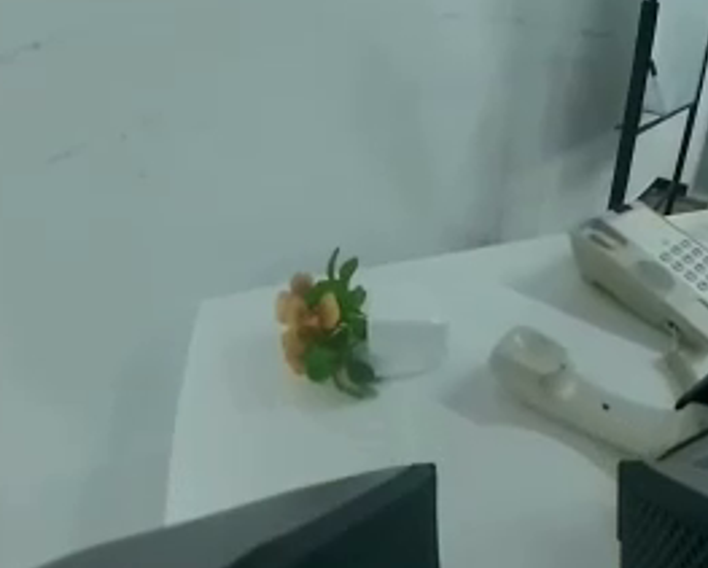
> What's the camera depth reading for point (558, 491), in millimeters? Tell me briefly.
About 242 millimetres from the camera.
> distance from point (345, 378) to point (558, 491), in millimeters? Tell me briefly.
They're about 189 millimetres apart.
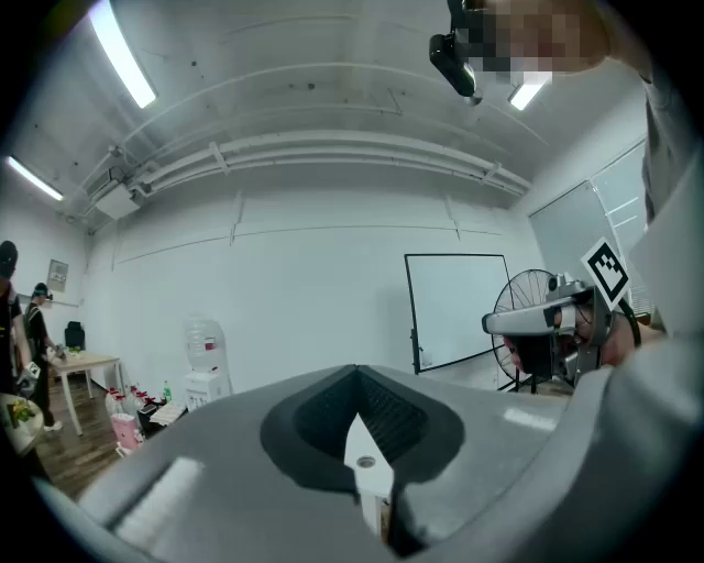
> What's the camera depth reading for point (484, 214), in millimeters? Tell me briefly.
About 1825 millimetres from the camera.
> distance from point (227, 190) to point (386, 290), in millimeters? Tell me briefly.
They're about 2131 millimetres apart.
